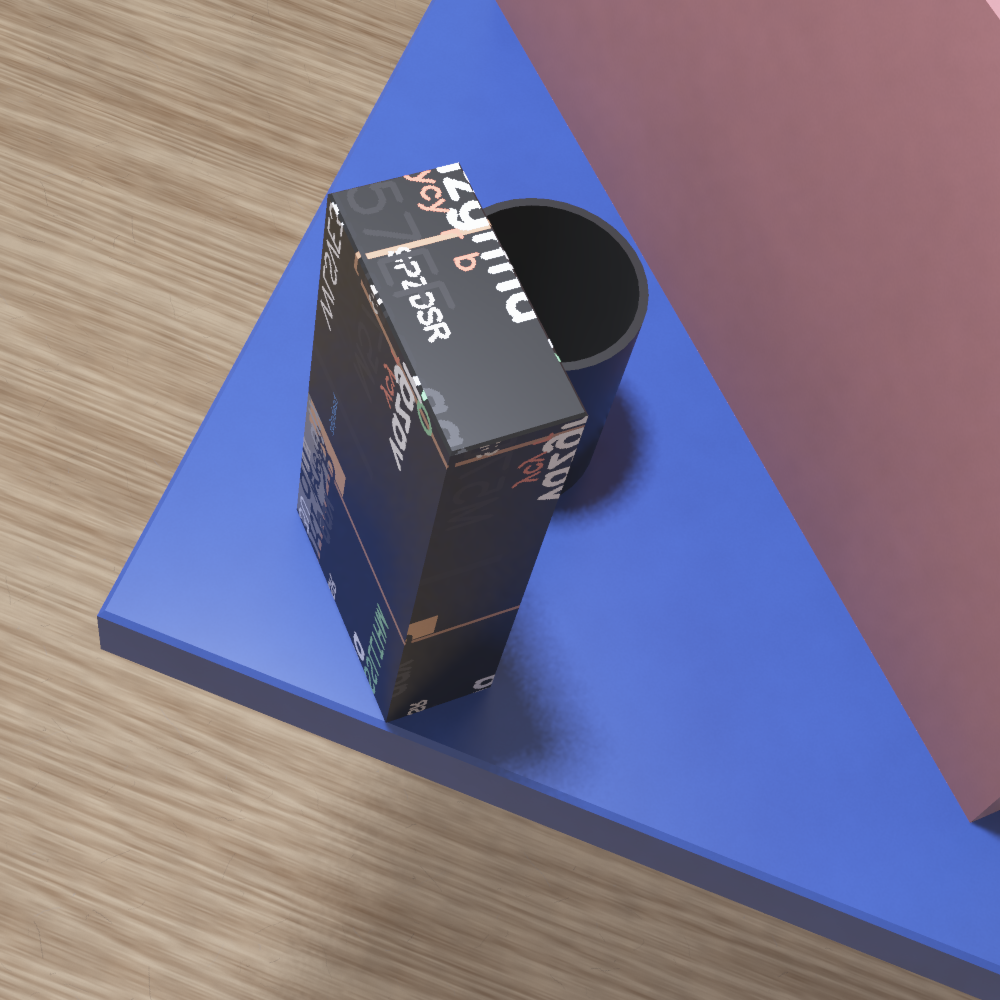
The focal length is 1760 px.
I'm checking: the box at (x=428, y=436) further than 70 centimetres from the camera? No.
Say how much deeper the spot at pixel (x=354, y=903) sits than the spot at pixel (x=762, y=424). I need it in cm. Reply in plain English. The extra depth of the spot at pixel (x=354, y=903) over the spot at pixel (x=762, y=424) is 86.2 centimetres.
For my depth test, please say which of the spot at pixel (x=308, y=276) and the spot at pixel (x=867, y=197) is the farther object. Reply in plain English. In terms of distance to the camera, between the spot at pixel (x=308, y=276) and the spot at pixel (x=867, y=197) the larger belongs to the spot at pixel (x=308, y=276).
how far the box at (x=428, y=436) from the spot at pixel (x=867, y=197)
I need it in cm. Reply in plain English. The Euclidean distance from the box at (x=428, y=436) to the spot at pixel (x=867, y=197) measures 17.3 centimetres.
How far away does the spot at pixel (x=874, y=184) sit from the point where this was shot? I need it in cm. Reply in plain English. The depth at the spot at pixel (x=874, y=184) is 51.6 centimetres.
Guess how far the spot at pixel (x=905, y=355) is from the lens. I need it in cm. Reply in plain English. Seen from the camera, the spot at pixel (x=905, y=355) lies at a depth of 52.8 centimetres.
